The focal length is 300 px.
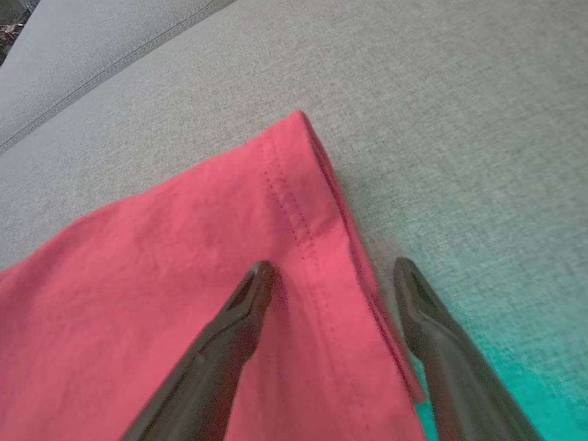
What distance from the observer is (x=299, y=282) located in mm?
99

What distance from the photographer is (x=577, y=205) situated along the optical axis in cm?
8.2

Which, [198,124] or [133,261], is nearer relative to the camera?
[133,261]

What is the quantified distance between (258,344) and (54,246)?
97 millimetres

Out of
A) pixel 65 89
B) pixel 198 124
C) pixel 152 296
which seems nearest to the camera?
pixel 152 296

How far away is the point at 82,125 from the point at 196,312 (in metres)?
0.21

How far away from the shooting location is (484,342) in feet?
0.25

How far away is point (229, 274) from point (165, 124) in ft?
0.38

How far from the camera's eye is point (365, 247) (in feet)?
0.33

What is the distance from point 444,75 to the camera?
12.4cm

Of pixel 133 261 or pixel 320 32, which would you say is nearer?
pixel 133 261

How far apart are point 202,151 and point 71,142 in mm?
135

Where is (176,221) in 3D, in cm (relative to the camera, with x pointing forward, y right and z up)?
(11.5, -4.3, -0.1)

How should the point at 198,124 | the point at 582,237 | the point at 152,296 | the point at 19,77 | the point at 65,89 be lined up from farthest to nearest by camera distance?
1. the point at 19,77
2. the point at 65,89
3. the point at 198,124
4. the point at 152,296
5. the point at 582,237

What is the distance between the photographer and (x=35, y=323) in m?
0.13

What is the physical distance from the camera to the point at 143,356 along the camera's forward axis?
0.11 m

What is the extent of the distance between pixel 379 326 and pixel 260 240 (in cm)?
4.9

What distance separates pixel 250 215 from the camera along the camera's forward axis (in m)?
0.11

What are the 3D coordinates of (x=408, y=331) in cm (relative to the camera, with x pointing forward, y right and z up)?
(7.9, 3.2, -3.1)

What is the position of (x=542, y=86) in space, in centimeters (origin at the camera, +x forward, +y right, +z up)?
(10.5, 9.3, 5.1)

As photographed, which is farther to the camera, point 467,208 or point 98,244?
point 98,244

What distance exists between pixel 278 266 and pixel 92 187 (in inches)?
5.37

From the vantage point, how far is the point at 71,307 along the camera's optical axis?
0.12 m
